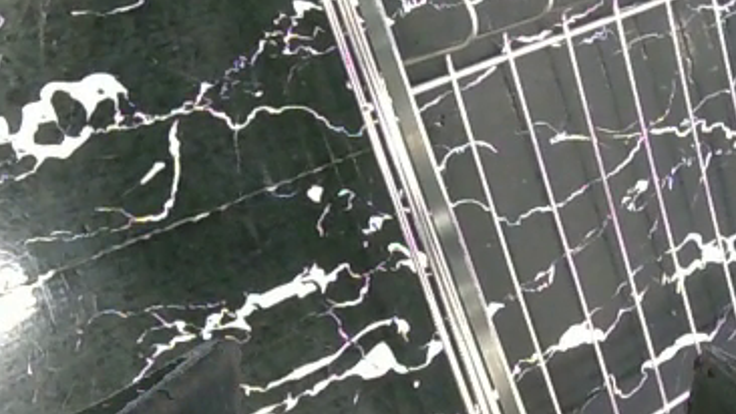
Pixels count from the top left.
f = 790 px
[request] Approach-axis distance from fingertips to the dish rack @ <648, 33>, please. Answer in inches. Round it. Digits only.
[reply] 10
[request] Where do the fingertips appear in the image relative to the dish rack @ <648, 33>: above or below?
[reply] below
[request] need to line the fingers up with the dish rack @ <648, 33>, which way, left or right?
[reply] right
